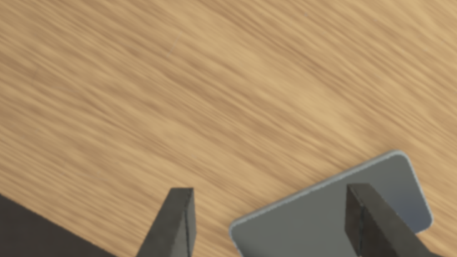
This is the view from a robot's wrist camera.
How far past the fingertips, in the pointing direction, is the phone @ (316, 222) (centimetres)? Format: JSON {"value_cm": 12.7}
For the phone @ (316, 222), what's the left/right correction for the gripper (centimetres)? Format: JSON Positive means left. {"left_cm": -4.7}
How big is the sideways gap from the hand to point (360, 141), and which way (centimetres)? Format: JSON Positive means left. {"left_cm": -7.9}
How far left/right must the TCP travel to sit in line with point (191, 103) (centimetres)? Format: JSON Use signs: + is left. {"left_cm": 4.9}
